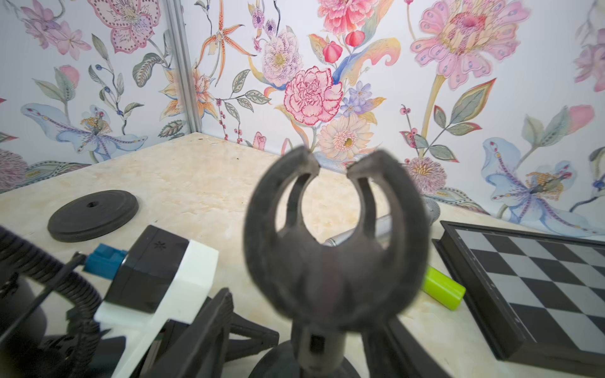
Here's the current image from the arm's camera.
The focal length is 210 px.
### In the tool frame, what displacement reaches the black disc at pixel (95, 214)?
left by 31.7 cm, down by 10.5 cm, forward by 21.1 cm

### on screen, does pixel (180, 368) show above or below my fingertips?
below

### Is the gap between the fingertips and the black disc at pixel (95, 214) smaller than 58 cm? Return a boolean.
true

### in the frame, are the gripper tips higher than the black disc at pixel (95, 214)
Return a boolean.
false

